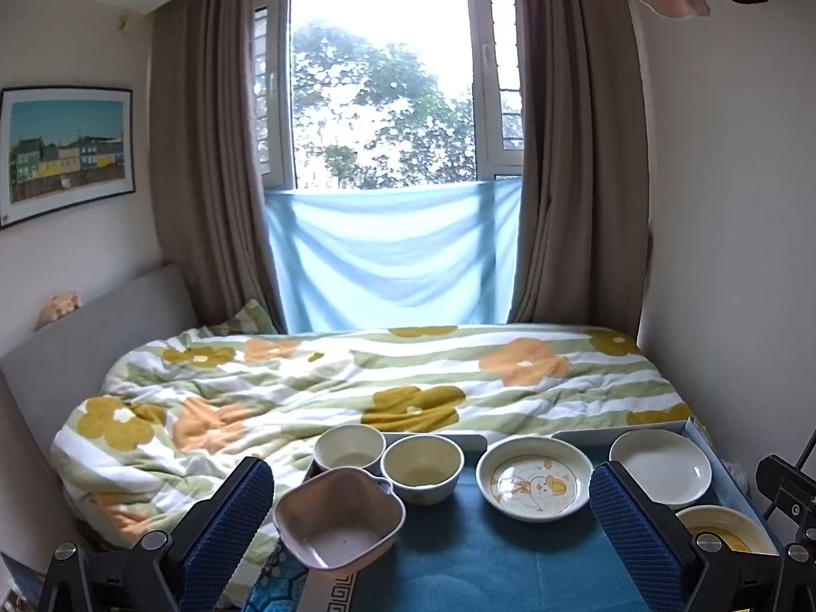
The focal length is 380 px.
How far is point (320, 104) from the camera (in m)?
1.391
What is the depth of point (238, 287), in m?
1.618
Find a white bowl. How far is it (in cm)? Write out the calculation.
Pixel: (349, 448)
Endpoints: (313, 449), (386, 444)
Apparent size = √((386 - 313)² + (449 - 444)²) = 73 px
Actual size ≈ 11.4 cm
Depth = focal length · actual size / apparent size = 380 · 11.4 / 73 = 59.3 cm
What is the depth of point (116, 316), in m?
1.050
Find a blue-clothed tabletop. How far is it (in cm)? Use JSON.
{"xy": [494, 597], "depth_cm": 36.0}
